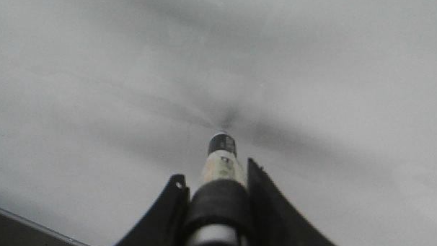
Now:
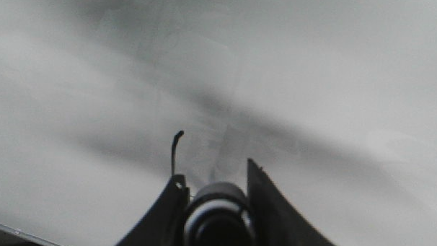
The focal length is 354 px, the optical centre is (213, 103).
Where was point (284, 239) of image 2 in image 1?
on the gripper
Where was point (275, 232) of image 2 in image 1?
on the gripper
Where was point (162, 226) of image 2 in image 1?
on the gripper
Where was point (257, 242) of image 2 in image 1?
on the gripper
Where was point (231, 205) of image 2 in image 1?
on the gripper
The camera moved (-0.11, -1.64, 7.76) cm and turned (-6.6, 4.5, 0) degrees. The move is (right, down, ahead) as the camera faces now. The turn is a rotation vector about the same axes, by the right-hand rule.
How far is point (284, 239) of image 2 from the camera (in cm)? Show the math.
Match in image 1: it moves with the camera, so can't triangulate
Depth ≈ 7.7 cm
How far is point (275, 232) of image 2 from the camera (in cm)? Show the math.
Match in image 1: it moves with the camera, so can't triangulate
Depth ≈ 7.9 cm
